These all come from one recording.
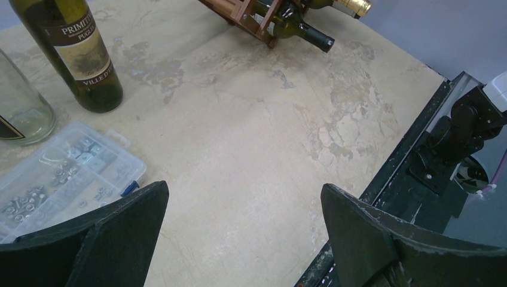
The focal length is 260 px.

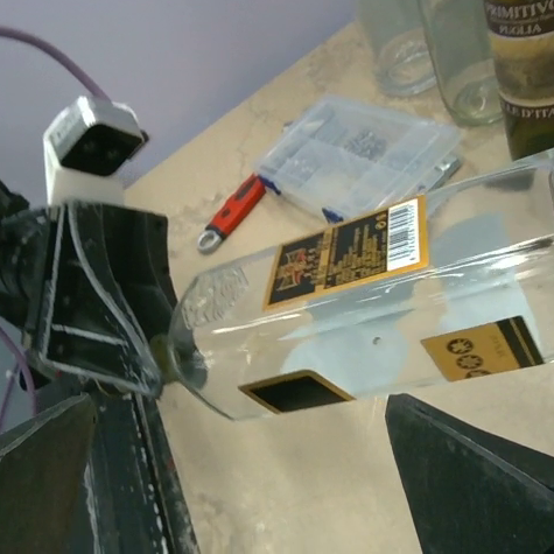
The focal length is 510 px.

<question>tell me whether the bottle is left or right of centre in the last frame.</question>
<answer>right</answer>
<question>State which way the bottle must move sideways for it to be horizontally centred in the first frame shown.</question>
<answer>right</answer>
